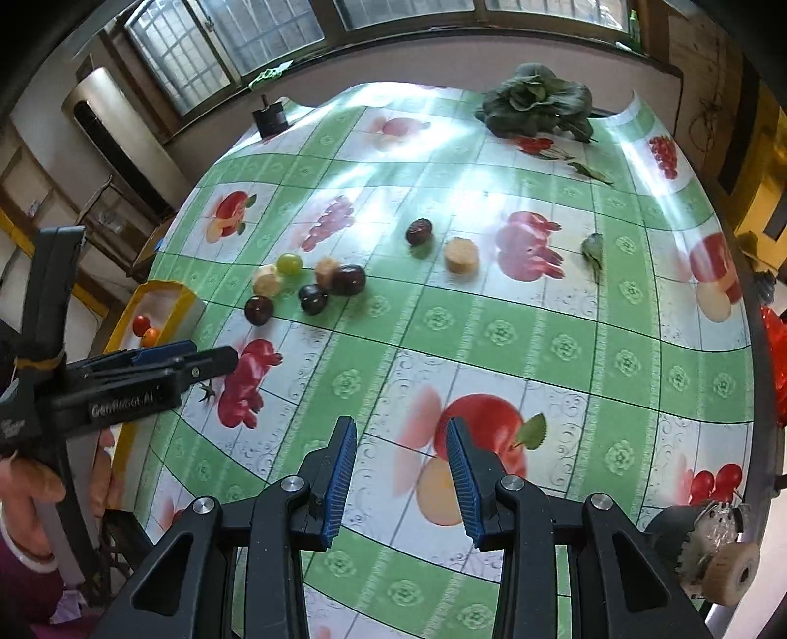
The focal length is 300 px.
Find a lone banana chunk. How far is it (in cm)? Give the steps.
Location: (461, 254)
Edge pixels: (442, 254), (479, 260)
Span in pixels = √((479 - 442)² + (260 - 254)²) = 37 px
True span ≈ 3.1 cm
Depth = focal length × true span / span in pixels = 300 × 3.1 / 37 = 25.1 cm
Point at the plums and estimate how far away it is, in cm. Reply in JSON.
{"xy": [314, 299], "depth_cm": 24.7}
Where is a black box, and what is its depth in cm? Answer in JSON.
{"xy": [269, 118], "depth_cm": 39.5}
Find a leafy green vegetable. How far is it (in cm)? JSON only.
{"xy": [536, 106], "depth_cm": 26.6}
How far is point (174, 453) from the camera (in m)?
0.241
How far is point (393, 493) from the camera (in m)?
0.183
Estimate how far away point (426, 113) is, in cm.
37.6
